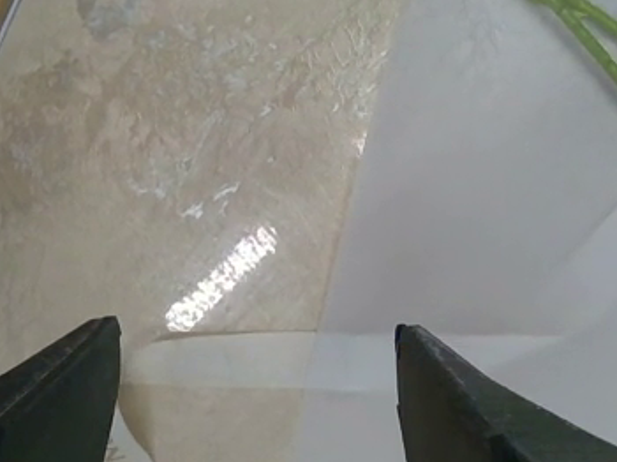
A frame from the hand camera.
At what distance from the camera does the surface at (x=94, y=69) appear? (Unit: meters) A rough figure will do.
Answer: I'd estimate 0.31 m.
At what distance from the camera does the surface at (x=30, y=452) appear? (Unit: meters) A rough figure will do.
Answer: I'd estimate 0.10 m.
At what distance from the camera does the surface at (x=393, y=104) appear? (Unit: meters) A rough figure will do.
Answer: I'd estimate 0.29 m.
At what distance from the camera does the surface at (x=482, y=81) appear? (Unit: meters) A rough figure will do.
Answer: I'd estimate 0.29 m.
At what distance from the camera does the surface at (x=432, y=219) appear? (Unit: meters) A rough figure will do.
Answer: I'd estimate 0.29 m.
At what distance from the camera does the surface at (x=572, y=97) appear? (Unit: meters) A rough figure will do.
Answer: I'd estimate 0.28 m.
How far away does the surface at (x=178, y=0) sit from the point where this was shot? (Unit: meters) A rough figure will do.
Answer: Approximately 0.30 m.
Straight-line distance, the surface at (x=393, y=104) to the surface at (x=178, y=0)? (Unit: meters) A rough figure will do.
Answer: That's roughly 0.11 m.
